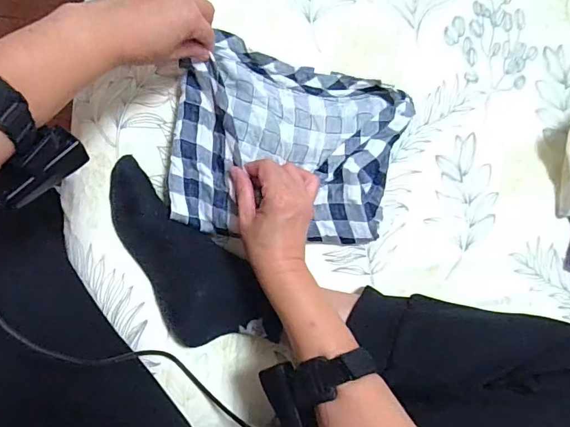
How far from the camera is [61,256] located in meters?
0.506

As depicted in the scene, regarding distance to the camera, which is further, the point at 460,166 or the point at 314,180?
the point at 460,166

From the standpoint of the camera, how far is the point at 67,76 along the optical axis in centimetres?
31.3

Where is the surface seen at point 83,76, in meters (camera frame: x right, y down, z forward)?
(-0.155, -0.105, 0.326)

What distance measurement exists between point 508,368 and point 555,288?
198mm

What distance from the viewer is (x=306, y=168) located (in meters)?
0.483

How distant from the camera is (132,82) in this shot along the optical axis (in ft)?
1.604

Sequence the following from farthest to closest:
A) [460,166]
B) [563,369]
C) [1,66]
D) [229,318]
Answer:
[460,166], [229,318], [563,369], [1,66]

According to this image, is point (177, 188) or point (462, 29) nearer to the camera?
point (177, 188)

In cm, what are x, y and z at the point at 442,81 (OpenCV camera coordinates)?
(19.2, -16.2, 55.9)

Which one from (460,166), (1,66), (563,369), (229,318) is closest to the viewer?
(1,66)

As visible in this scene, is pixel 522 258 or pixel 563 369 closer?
pixel 563 369

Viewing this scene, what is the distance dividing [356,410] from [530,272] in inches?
12.62

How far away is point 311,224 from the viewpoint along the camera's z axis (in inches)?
18.66

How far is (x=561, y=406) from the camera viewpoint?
0.389 meters

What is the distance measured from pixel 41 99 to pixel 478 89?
0.497 metres

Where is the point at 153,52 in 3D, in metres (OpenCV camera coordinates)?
(-0.114, -0.140, 0.373)

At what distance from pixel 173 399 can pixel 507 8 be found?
0.629 meters

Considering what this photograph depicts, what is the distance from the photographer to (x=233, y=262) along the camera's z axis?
46.6cm

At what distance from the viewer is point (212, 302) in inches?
18.28

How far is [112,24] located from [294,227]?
0.231 m

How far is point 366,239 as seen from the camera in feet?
1.597

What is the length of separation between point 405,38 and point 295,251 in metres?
0.317
